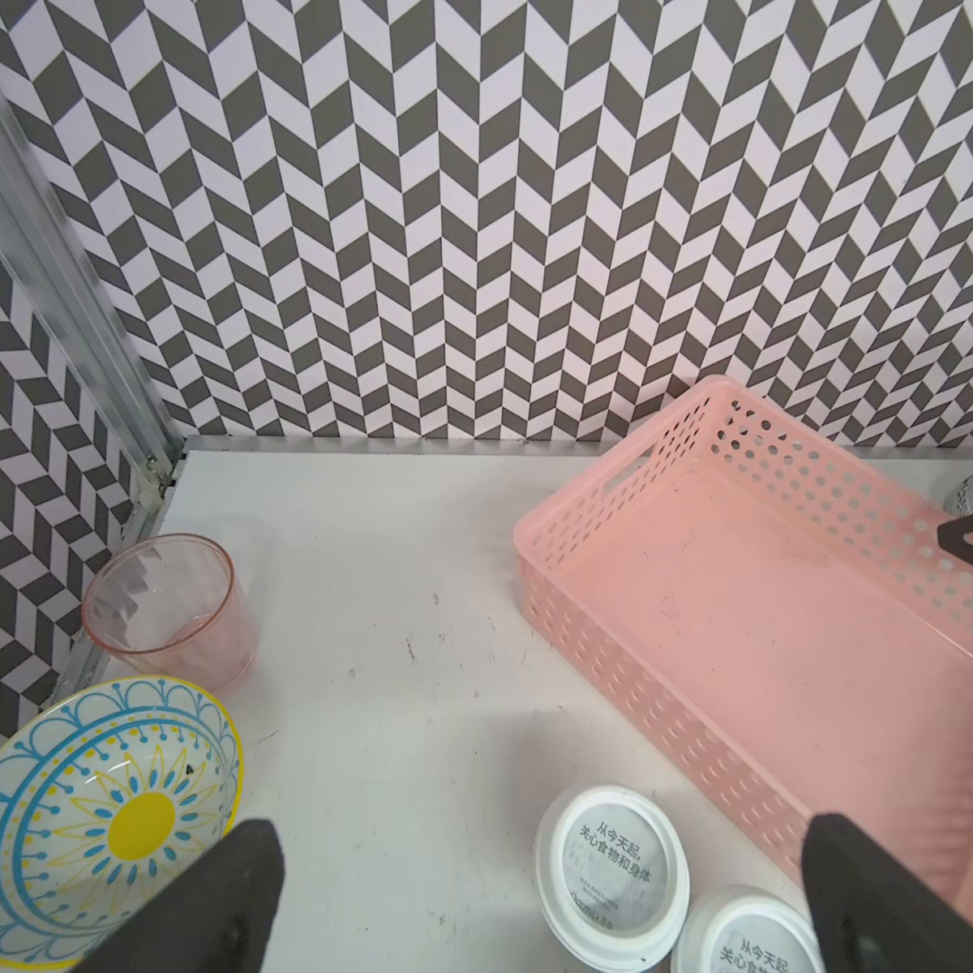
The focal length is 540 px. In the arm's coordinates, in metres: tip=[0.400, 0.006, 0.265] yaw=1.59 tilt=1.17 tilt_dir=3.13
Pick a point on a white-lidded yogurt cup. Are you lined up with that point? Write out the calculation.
White-lidded yogurt cup: at (610, 869)
Where the gripper would land, going straight down: (461, 943)
Offset right in the picture ≈ 0.066 m
Offset up in the picture ≈ 0.022 m
Picture right, in the arm's axes = (cos(yaw), sin(yaw)) = (cos(1.59), sin(1.59)) = (-0.019, 1.000)
Picture up, in the arm's axes = (-sin(yaw), cos(yaw)) = (-1.000, -0.019)
Move = offset right * picture right + offset up * picture up = 0.066 * (-0.019, 1.000) + 0.022 * (-1.000, -0.019) = (-0.023, 0.066) m
Target = tip + move = (0.400, 0.006) + (-0.023, 0.066) = (0.377, 0.072) m
Distance to move = sqrt((-0.023)^2 + 0.066^2) = 0.070 m
Lined up (within 0.02 m)? 0.070 >= 0.02, so no
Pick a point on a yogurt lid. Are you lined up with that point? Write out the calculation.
Yogurt lid: at (746, 934)
Where the gripper would land, going straight down: (461, 943)
Offset right in the picture ≈ 0.123 m
Offset up in the picture ≈ -0.001 m
Picture right, in the arm's axes = (cos(yaw), sin(yaw)) = (cos(1.59), sin(1.59)) = (-0.019, 1.000)
Picture up, in the arm's axes = (-sin(yaw), cos(yaw)) = (-1.000, -0.019)
Move = offset right * picture right + offset up * picture up = 0.123 * (-0.019, 1.000) + (-0.001) * (-1.000, -0.019) = (-0.001, 0.123) m
Target = tip + move = (0.400, 0.006) + (-0.001, 0.123) = (0.399, 0.129) m
Distance to move = sqrt((-0.001)^2 + 0.123^2) = 0.123 m
Lined up (within 0.02 m)? 0.123 >= 0.02, so no
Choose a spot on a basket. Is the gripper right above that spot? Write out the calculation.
Basket: at (837, 674)
Where the gripper would land, going straight down: (461, 943)
Offset right in the picture ≈ 0.270 m
Offset up in the picture ≈ 0.153 m
Picture right, in the arm's axes = (cos(yaw), sin(yaw)) = (cos(1.59), sin(1.59)) = (-0.019, 1.000)
Picture up, in the arm's axes = (-sin(yaw), cos(yaw)) = (-1.000, -0.019)
Move = offset right * picture right + offset up * picture up = 0.270 * (-0.019, 1.000) + 0.153 * (-1.000, -0.019) = (-0.158, 0.267) m
Target = tip + move = (0.400, 0.006) + (-0.158, 0.267) = (0.242, 0.273) m
Distance to move = sqrt((-0.158)^2 + 0.267^2) = 0.310 m
Lined up (within 0.02 m)? 0.310 >= 0.02, so no
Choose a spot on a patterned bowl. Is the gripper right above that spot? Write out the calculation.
Patterned bowl: at (103, 799)
Where the gripper would land, going straight down: (461, 943)
Offset right in the picture ≈ -0.198 m
Offset up in the picture ≈ 0.056 m
Picture right, in the arm's axes = (cos(yaw), sin(yaw)) = (cos(1.59), sin(1.59)) = (-0.019, 1.000)
Picture up, in the arm's axes = (-sin(yaw), cos(yaw)) = (-1.000, -0.019)
Move = offset right * picture right + offset up * picture up = -0.198 * (-0.019, 1.000) + 0.056 * (-1.000, -0.019) = (-0.052, -0.199) m
Target = tip + move = (0.400, 0.006) + (-0.052, -0.199) = (0.348, -0.193) m
Distance to move = sqrt((-0.052)^2 + (-0.199)^2) = 0.206 m
Lined up (within 0.02 m)? 0.206 >= 0.02, so no
